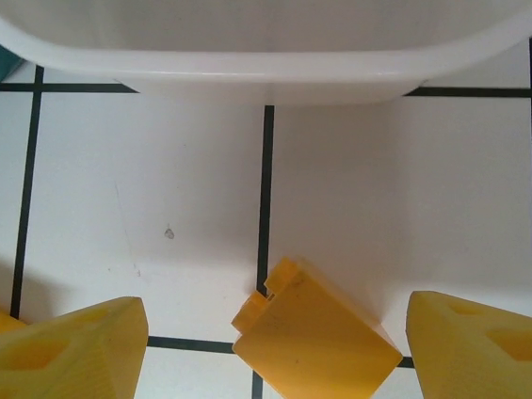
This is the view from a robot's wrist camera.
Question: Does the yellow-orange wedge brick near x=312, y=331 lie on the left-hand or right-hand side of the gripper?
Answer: Right.

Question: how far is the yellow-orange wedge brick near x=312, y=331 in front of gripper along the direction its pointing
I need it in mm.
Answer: Roughly 13 mm.

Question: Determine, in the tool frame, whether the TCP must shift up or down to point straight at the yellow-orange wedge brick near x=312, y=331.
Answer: Down.

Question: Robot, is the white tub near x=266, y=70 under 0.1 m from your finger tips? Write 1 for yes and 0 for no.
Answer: 1

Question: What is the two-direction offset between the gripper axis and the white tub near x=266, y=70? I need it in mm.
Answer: Left: 2 mm, up: 57 mm.

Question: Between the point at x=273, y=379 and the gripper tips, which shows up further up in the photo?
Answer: The gripper tips.

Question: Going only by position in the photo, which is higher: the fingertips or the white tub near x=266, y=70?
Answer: The white tub near x=266, y=70.

